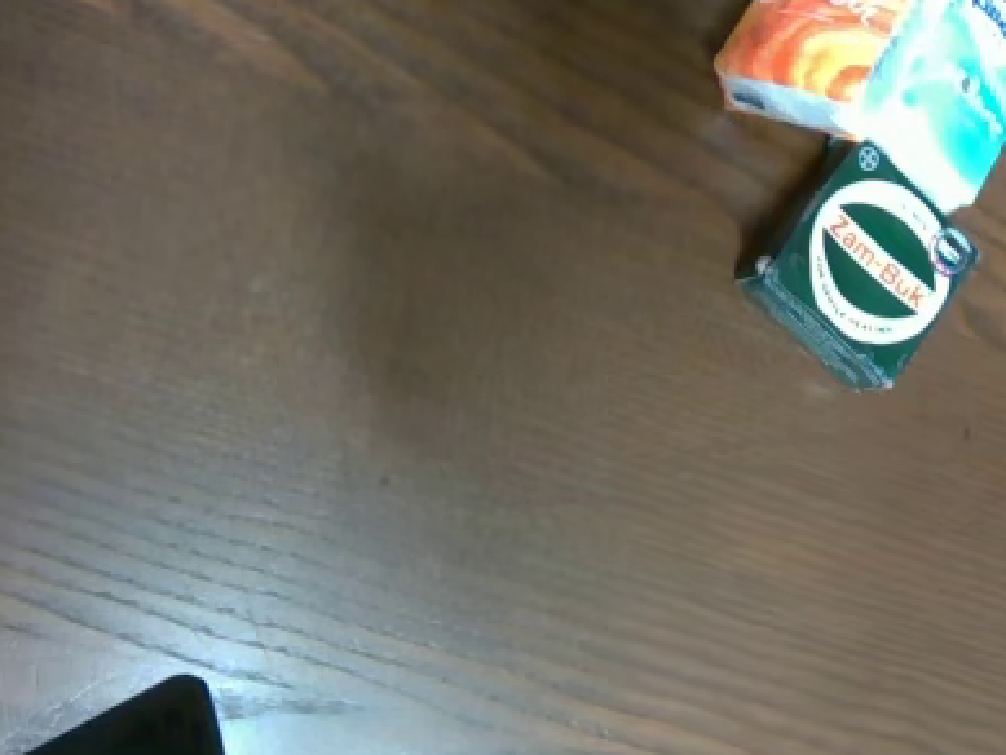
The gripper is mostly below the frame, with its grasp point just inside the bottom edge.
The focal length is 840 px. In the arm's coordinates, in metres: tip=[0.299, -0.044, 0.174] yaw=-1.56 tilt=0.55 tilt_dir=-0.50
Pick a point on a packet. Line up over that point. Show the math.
Packet: at (857, 280)
Going straight down, the gripper lands at: (444, 541)
Gap right in the picture ≈ 0.133 m
Gap up in the picture ≈ 0.089 m
Picture right, in the arm's axes = (cos(yaw), sin(yaw)) = (cos(-1.56), sin(-1.56)) = (0.011, -1.000)
Picture up, in the arm's axes = (-sin(yaw), cos(yaw)) = (1.000, 0.011)
Move = gap right × picture right + gap up × picture up = 0.133 × (0.011, -1.000) + 0.089 × (1.000, 0.011) = (0.090, -0.132) m
New position = tip + move = (0.299, -0.044) + (0.090, -0.132) = (0.389, -0.176) m
Distance to move = √(0.090² + (-0.132)²) = 0.160 m
Lined up already (within 0.02 m)? 0.160 ≥ 0.02, so no
